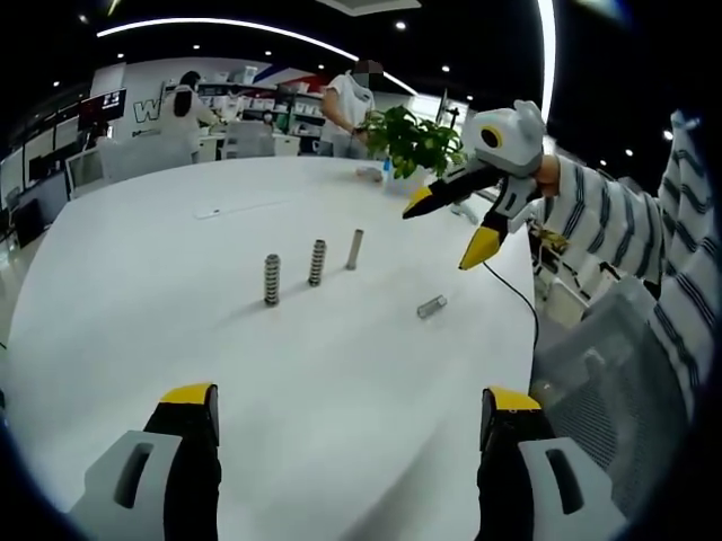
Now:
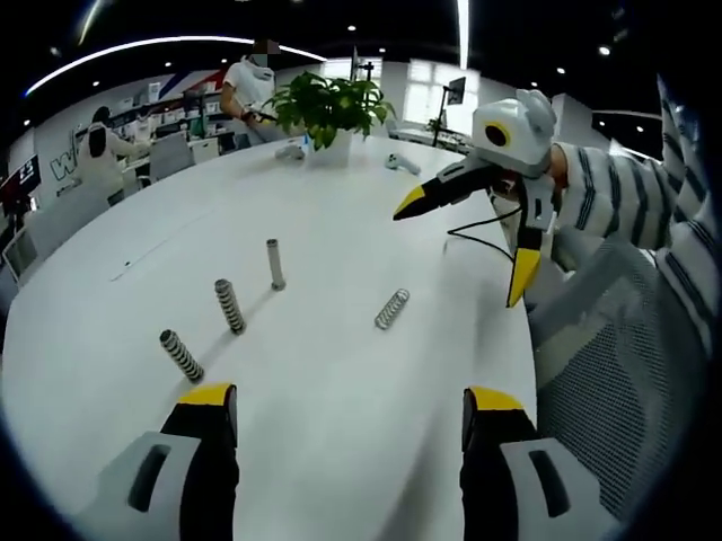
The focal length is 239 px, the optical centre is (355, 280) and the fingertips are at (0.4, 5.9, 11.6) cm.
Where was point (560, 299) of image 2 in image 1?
[563, 342]
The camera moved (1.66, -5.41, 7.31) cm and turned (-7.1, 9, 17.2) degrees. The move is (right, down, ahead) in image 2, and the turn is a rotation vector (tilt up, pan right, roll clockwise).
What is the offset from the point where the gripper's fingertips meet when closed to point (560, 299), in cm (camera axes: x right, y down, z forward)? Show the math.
Match in image 1: (563, 342)
Lens distortion: too large to triangulate
Depth ≈ 21.1 cm
Right of the camera ≈ 25.0 cm
Down from the camera ≈ 2.2 cm
From the fingertips = (right, down, depth) - fingertips = (25.0, 2.2, 21.1) - (0.4, 5.9, 11.6) = (24.6, -3.7, 9.5) cm
Between the fingers? no
